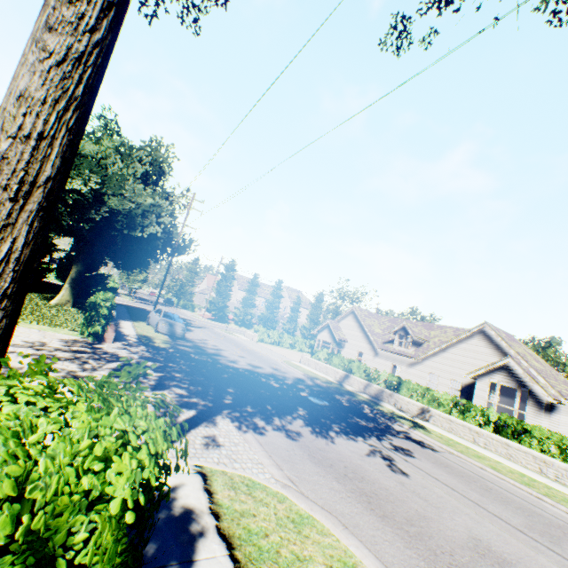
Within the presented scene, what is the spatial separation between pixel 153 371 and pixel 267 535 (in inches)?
312

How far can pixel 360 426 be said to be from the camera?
1133cm

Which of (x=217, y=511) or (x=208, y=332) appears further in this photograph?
(x=208, y=332)

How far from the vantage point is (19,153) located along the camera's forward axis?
2.10 meters

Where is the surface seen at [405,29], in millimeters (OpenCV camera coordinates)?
(3068, -6439, 7191)

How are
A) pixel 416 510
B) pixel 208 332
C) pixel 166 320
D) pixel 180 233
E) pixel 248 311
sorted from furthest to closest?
pixel 248 311, pixel 208 332, pixel 180 233, pixel 166 320, pixel 416 510

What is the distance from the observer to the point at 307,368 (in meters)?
23.4

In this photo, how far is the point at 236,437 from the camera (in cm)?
711

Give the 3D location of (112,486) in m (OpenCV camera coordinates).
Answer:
(-0.86, 1.02, 1.42)

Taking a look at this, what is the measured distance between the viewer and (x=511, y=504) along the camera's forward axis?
26.0 ft

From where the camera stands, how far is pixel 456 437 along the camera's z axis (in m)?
13.9

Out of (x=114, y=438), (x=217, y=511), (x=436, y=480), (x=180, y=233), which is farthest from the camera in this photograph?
(x=180, y=233)

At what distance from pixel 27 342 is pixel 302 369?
54.3ft

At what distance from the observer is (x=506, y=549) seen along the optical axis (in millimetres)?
5605

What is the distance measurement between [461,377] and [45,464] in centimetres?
2882

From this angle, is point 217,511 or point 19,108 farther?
point 217,511

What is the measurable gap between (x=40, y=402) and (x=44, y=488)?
0.80 metres

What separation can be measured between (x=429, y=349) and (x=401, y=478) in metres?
23.8

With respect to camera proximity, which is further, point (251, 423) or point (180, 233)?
point (180, 233)

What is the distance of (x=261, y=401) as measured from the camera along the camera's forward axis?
10.8 meters

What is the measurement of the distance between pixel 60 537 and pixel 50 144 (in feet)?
8.48

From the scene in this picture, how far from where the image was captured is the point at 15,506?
118 centimetres

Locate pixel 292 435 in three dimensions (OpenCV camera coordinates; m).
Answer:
(0.25, 4.42, 8.30)
